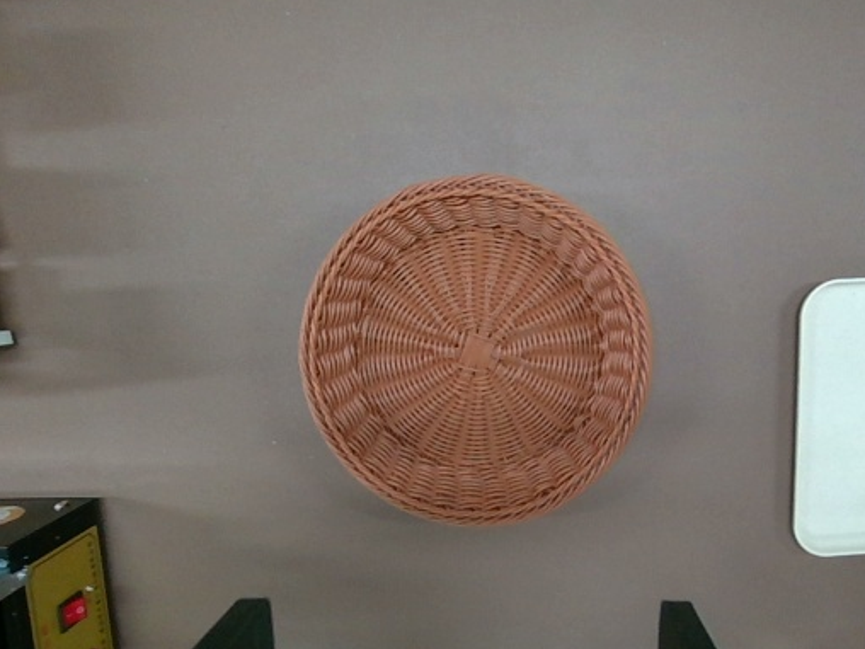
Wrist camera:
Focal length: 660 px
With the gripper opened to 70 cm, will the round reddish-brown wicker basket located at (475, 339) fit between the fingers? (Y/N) Y.
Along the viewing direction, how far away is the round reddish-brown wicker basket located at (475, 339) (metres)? Roughly 0.587 m from the viewpoint.
